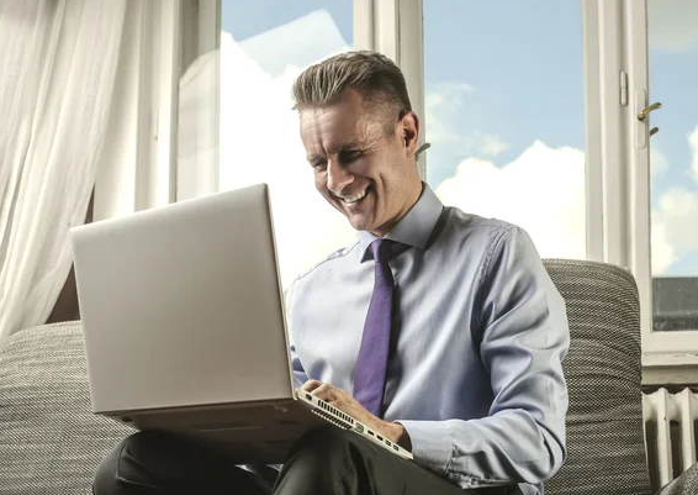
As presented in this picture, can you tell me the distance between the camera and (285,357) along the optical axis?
1.06 meters

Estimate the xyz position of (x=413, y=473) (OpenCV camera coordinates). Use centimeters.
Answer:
(8, 27, 114)

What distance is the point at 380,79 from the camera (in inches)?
63.1

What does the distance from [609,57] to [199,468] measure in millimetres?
1652

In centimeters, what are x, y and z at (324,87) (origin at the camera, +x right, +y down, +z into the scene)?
(-4, -27, 159)

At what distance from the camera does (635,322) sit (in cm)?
187

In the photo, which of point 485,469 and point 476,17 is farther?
point 476,17

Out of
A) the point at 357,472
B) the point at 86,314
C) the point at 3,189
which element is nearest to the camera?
the point at 357,472

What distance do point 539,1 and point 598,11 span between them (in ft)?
0.52

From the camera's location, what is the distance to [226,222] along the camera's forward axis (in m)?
1.09

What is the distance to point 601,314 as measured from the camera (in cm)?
183

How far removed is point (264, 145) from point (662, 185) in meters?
1.06

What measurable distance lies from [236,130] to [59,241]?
1.88ft

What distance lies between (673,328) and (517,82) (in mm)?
752

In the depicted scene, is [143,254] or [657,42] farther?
[657,42]

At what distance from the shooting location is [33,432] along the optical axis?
195 centimetres

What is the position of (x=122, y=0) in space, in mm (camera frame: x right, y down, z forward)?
(-610, -665, 2597)

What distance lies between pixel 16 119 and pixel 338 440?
5.52 ft

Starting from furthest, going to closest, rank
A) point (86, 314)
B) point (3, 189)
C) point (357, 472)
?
point (3, 189) → point (86, 314) → point (357, 472)

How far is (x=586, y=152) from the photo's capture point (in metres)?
2.49

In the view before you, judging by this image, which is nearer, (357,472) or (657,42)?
(357,472)

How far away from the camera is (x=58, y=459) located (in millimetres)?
1894

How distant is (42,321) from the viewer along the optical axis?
241cm
